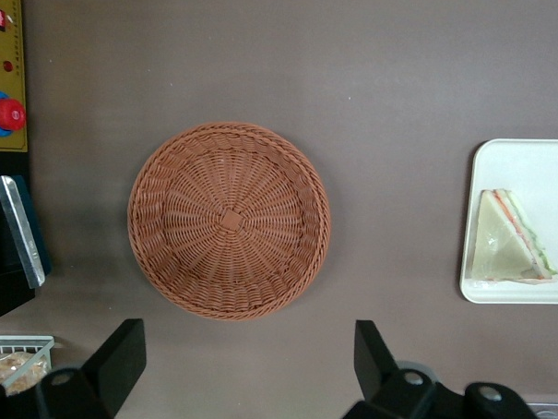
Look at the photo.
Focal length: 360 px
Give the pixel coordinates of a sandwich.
<512, 238>
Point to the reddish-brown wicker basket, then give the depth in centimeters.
<229, 220>, 55.3 centimeters
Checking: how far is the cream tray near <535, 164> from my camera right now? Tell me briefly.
About 55.0 centimeters from the camera.
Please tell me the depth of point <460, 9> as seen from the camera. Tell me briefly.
Estimated at 51.3 centimeters.
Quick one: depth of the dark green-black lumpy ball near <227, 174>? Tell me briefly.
I can't tell, because I don't see any dark green-black lumpy ball.
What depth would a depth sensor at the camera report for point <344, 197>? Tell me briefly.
Close to 56.3 centimeters.
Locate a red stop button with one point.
<5, 113>
